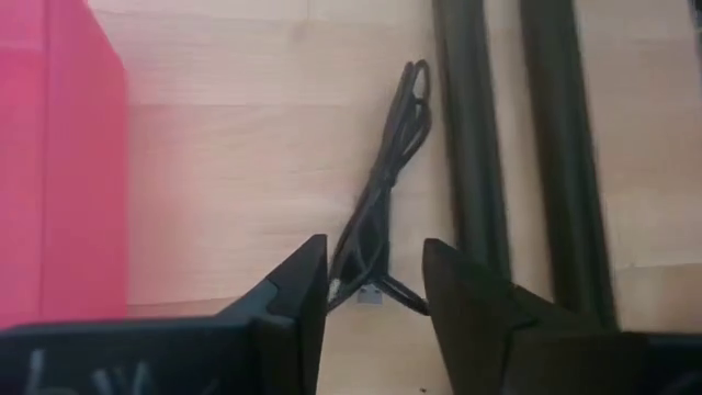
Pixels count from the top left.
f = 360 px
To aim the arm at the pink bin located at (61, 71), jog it 9.9 cm left and 5.3 cm up.
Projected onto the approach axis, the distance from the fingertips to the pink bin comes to 1.8 cm.
